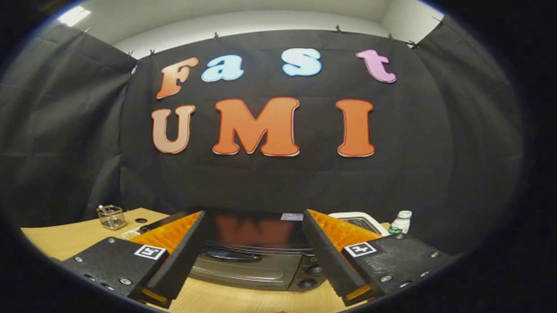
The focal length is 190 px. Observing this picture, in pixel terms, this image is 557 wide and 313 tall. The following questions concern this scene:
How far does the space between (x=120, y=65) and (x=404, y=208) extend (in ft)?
6.42

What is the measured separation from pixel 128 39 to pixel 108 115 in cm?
155.0

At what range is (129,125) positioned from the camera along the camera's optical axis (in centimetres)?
85.1

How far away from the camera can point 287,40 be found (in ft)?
2.56

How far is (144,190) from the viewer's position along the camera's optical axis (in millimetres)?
874

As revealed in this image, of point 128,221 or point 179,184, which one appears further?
point 179,184

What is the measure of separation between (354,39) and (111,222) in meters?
1.44

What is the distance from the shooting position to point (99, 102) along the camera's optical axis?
0.65 m

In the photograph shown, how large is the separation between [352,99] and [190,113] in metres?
0.78

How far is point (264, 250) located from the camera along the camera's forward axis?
24.8 cm

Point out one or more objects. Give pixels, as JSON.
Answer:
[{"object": "small clear container", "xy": [111, 217]}, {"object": "green band", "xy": [400, 222]}, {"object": "small pale tag", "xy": [291, 216]}, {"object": "toaster oven", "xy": [250, 267]}, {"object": "wooden desk", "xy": [57, 241]}]

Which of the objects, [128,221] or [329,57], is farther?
[329,57]

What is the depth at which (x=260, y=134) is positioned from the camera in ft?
2.64

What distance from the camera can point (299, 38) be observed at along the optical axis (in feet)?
2.54

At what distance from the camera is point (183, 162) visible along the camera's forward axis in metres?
0.85

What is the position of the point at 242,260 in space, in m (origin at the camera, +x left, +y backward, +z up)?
(0.046, -0.227, -0.174)

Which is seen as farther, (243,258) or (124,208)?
(124,208)

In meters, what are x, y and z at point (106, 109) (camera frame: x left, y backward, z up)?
(1.018, -0.718, 0.319)
